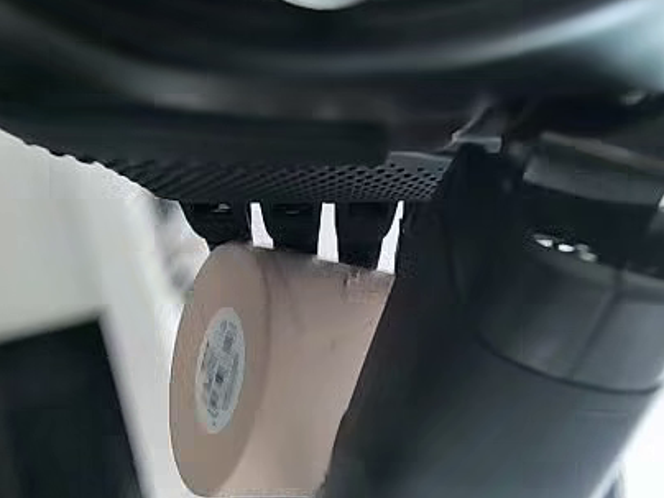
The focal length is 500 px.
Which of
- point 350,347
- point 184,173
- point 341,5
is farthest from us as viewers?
point 350,347

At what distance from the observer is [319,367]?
11.0 centimetres

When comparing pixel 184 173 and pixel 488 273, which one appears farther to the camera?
pixel 184 173

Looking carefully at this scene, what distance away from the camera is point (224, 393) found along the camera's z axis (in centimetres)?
12.0

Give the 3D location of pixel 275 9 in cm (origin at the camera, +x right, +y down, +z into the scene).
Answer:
(-0.5, -2.2, 4.9)

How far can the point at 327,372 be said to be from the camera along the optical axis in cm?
11.0

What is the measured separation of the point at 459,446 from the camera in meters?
0.060

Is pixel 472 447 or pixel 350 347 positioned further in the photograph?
pixel 350 347

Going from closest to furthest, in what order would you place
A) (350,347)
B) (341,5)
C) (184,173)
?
1. (341,5)
2. (184,173)
3. (350,347)

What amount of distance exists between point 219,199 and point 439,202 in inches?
1.95

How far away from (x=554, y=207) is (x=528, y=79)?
14 millimetres

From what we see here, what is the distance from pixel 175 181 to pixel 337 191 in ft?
0.093

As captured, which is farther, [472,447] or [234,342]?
[234,342]

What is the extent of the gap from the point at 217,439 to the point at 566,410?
0.288 feet

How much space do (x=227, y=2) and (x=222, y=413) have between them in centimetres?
9.6

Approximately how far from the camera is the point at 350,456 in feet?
0.234

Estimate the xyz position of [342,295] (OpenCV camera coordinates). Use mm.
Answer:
(3, 11, 116)

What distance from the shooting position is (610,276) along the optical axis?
0.051 metres

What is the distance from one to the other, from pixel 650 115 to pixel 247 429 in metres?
0.094

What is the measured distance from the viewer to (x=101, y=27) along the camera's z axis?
1.95 inches

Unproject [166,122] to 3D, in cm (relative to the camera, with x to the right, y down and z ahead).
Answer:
(-1.9, -1.4, 5.9)

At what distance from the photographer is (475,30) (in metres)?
0.048

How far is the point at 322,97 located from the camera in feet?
0.178
